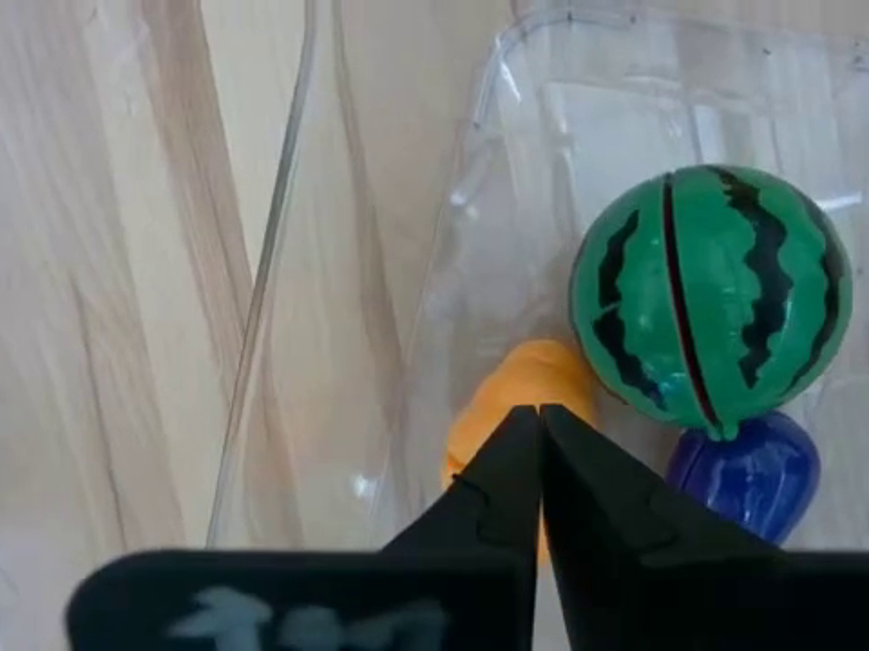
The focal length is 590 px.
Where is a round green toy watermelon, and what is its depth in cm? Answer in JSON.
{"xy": [712, 283], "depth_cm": 11.2}
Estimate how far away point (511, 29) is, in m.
0.177
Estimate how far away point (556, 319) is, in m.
0.182
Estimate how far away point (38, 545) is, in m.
0.225
